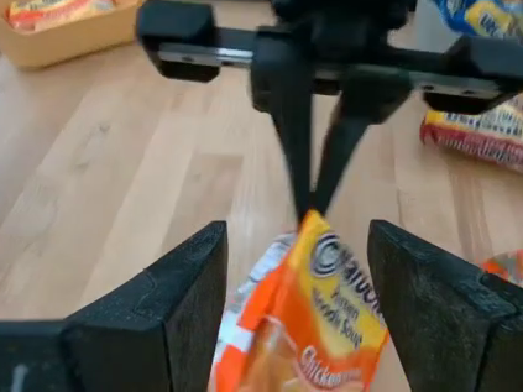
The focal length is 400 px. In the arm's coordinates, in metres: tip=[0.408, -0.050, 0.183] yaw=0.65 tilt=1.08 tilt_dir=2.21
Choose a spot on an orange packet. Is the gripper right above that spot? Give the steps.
Orange packet: pixel (306, 338)
Spot straight below the gripper: (288, 340)
Offset right in the picture: about 0.009 m
Offset up in the picture: about 0.005 m
Picture right, in the arm's axes = (cos(yaw), sin(yaw)) = (cos(0.65), sin(0.65)) = (0.796, 0.605)
Picture up, in the arm's axes = (-sin(yaw), cos(yaw)) = (-0.605, 0.796)
Move = offset right * picture right + offset up * picture up = 0.009 * (0.796, 0.605) + 0.005 * (-0.605, 0.796) = (0.004, 0.009) m
Target = tip + move = (0.408, -0.050) + (0.004, 0.009) = (0.412, -0.041) m
Length of the move = sqrt(0.004^2 + 0.009^2) = 0.010 m
Lined up (within 0.02 m)? 0.010 < 0.02, so yes
